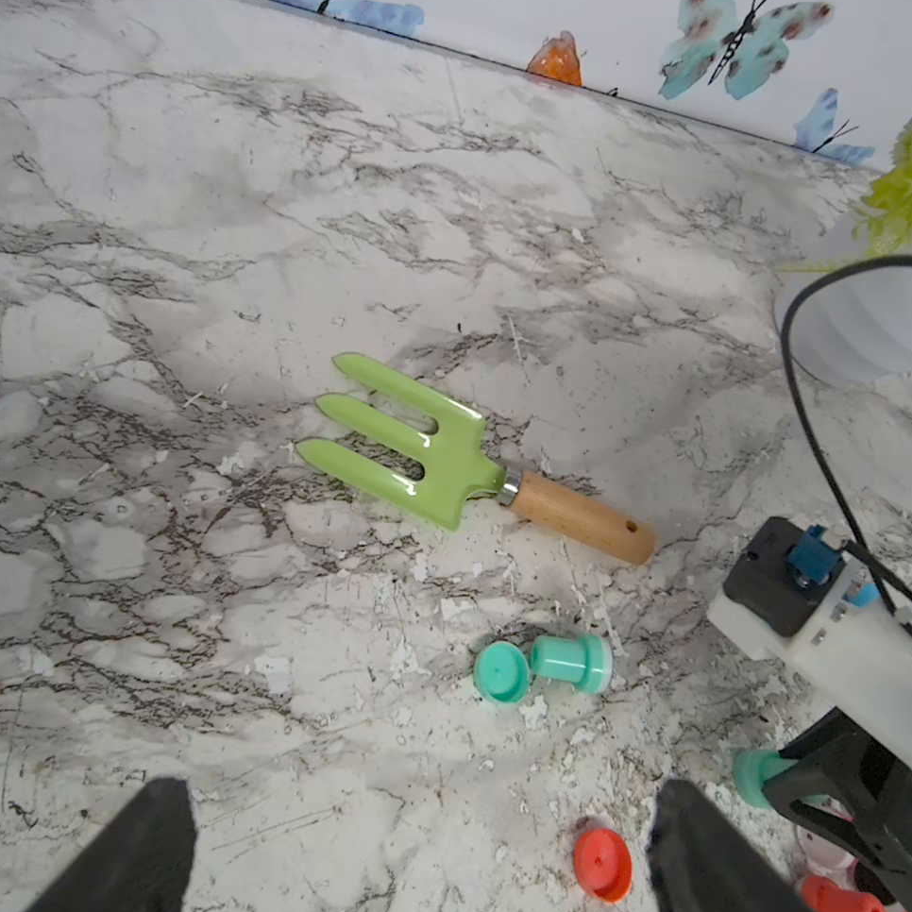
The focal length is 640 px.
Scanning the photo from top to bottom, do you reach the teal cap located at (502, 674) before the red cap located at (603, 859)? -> yes
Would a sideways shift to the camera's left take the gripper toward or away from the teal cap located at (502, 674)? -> away from
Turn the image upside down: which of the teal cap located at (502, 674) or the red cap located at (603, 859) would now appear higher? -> the red cap
